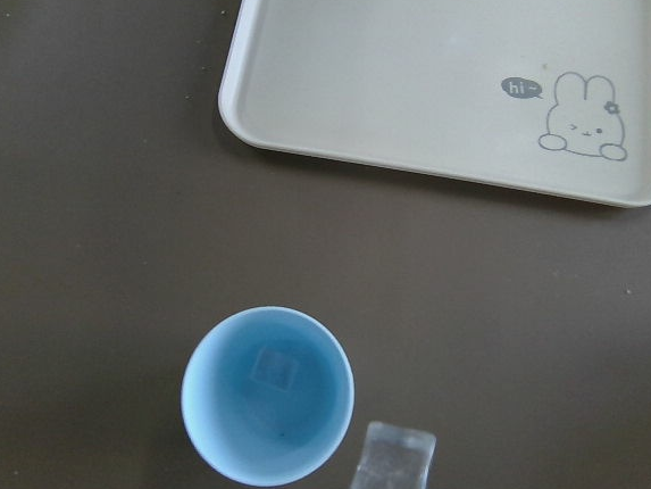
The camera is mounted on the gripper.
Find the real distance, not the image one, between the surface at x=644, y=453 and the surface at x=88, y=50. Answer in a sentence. It comes to 44.4 centimetres.
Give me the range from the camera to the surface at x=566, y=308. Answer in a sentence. I'd estimate 32.5 centimetres.
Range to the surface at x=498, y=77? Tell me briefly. Estimated at 36.3 centimetres.
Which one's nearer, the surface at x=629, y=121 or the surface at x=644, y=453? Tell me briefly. Looks like the surface at x=644, y=453.
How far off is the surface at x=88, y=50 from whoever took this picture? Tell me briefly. Around 37.2 centimetres.
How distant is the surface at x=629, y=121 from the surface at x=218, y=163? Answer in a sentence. That's roughly 28.2 centimetres.
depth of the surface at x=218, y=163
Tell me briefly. Roughly 35.1 centimetres.
